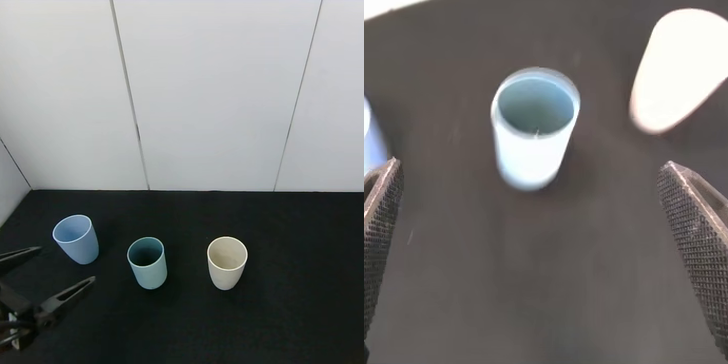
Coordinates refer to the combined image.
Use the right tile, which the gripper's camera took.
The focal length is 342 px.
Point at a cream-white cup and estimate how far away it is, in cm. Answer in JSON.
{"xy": [685, 68], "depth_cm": 29.5}
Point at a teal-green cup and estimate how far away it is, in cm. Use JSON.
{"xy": [532, 127], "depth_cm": 34.9}
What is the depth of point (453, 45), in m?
0.442
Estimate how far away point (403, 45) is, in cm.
44.3
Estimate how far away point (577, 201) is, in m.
0.350
